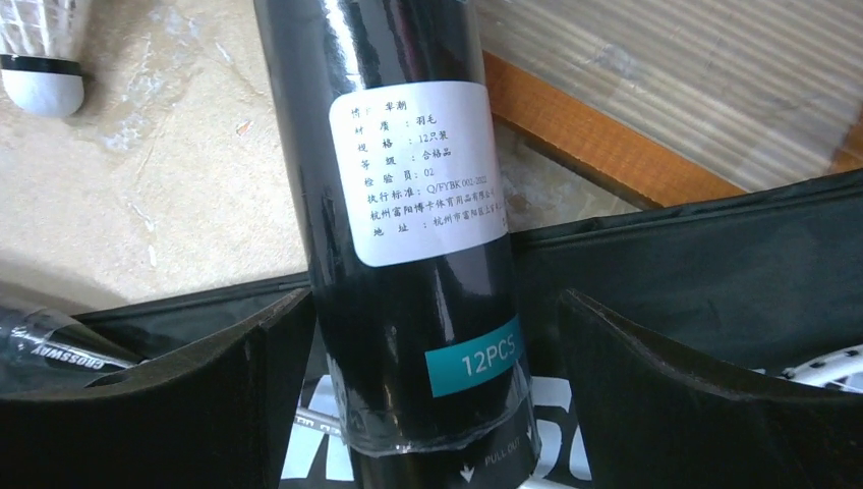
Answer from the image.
<question>How is the dark cylindrical tube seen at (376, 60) positioned relative to the gripper's fingertips? Answer with x, y, z in centimetres, where the camera axes are x right, y up, z backward.</question>
<answer>-1.4, 6.3, 4.0</answer>
<question>Output the position of the white feather shuttlecock minus the position of the fingertips, along camera axes x right, y up, z backward, in centimetres.</question>
<answer>-16.1, 10.8, -3.0</answer>
